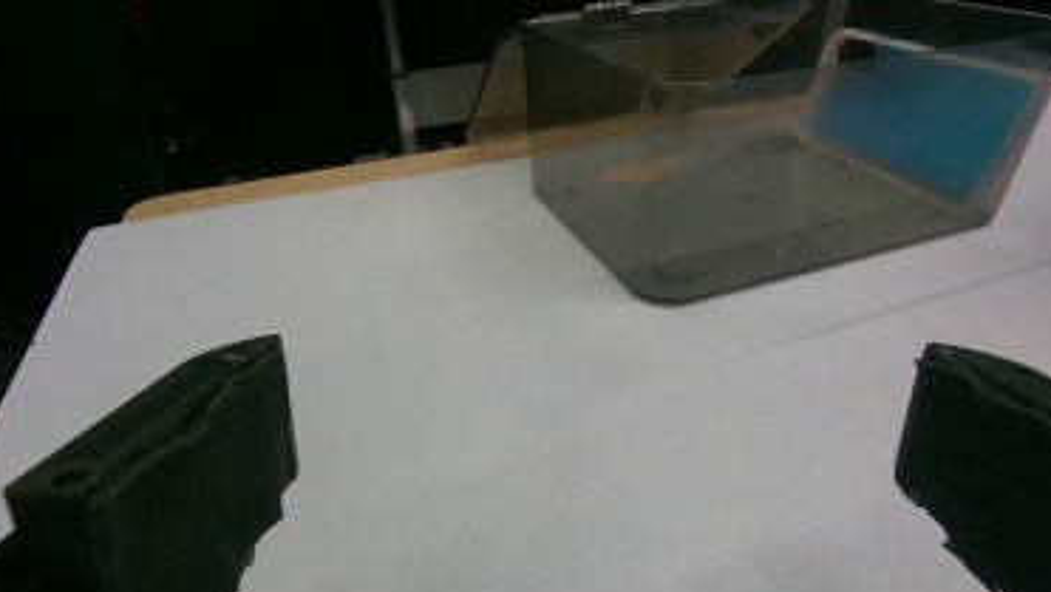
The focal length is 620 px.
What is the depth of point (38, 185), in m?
1.220
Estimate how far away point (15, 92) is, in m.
1.144
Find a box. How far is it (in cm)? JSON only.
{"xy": [791, 157], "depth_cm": 25.3}
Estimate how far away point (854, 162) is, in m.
0.268
